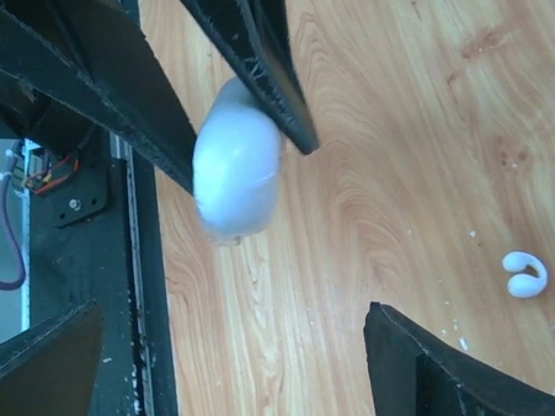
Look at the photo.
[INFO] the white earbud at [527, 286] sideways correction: 0.167 m right
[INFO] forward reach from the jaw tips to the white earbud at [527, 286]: 0.099 m
